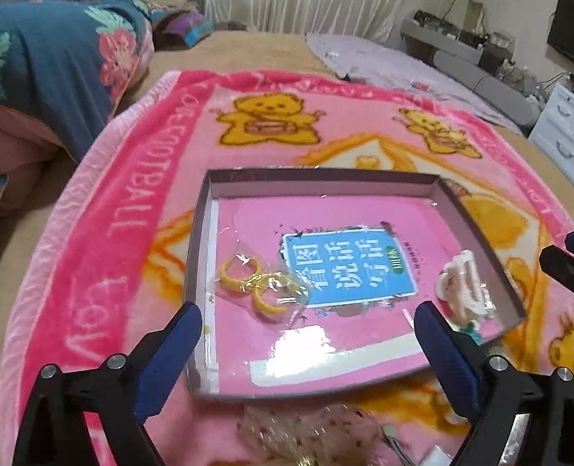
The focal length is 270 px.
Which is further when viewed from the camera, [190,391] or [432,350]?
[190,391]

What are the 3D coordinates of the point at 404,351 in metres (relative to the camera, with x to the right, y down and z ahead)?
(0.098, 0.101, 0.202)

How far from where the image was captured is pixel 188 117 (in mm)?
439

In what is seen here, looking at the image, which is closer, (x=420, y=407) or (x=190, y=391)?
(x=190, y=391)

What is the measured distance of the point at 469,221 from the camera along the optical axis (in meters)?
0.28

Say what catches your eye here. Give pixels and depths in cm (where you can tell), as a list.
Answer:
- clear bag (262, 285)
- pink dotted bow (307, 452): 12.5 cm
- folded floral quilt (39, 64)
- shallow grey box (204, 234): 25.9 cm

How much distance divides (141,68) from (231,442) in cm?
77.2

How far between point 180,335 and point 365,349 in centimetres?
16.2

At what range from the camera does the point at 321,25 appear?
81.35 inches

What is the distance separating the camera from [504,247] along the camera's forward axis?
30.4 centimetres

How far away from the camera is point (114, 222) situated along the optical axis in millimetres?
274

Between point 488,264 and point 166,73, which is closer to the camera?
point 488,264

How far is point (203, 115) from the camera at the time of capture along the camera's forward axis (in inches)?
17.66

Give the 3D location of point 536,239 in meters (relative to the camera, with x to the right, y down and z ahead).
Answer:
(0.422, 0.012, 0.324)

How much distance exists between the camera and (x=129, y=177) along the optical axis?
1.061 feet

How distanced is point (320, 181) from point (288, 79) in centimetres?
39.5

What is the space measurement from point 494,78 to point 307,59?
154.1 centimetres

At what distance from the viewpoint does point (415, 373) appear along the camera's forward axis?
18.9cm
